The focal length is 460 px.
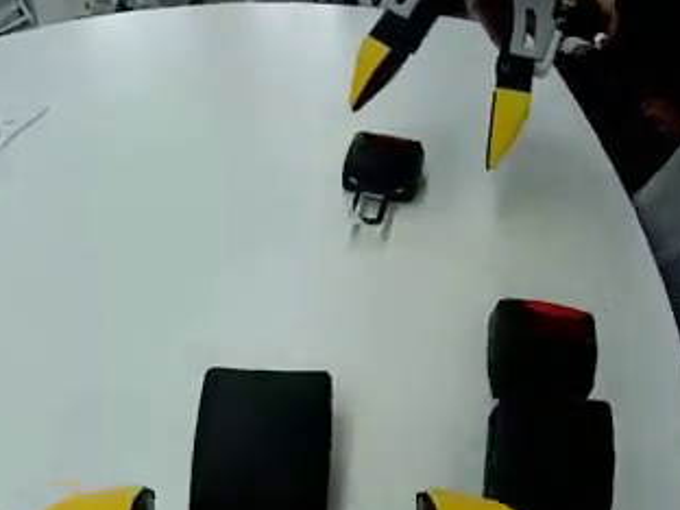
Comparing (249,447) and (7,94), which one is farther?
(7,94)

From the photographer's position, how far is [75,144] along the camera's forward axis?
0.356 metres

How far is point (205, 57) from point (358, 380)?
0.457 metres

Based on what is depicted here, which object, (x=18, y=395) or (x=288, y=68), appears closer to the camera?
(x=18, y=395)

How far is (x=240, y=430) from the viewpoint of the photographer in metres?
0.152

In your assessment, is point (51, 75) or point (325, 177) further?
point (51, 75)

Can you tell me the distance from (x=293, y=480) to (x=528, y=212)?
244mm

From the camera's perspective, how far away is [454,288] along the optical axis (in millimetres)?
250

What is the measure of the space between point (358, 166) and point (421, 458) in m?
0.183

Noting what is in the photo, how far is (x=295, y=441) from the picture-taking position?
0.500 feet

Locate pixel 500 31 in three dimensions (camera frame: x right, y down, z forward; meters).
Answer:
(0.113, -0.151, 0.277)

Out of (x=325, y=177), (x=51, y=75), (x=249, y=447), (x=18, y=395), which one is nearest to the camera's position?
(x=249, y=447)

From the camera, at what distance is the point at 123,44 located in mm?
578

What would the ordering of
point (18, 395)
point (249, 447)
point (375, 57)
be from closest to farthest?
point (249, 447), point (18, 395), point (375, 57)

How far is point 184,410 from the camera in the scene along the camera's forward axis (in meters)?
0.188

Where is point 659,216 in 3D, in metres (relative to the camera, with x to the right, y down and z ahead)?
(0.258, -0.033, 0.307)

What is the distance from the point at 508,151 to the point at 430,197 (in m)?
0.109

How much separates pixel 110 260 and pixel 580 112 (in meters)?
0.481

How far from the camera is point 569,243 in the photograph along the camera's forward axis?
0.934ft

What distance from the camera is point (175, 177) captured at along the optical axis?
0.316 meters

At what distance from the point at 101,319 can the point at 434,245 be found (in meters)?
0.195

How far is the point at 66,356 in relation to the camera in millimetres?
201

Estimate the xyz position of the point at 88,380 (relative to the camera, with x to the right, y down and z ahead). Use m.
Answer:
(-0.120, 0.060, 0.193)
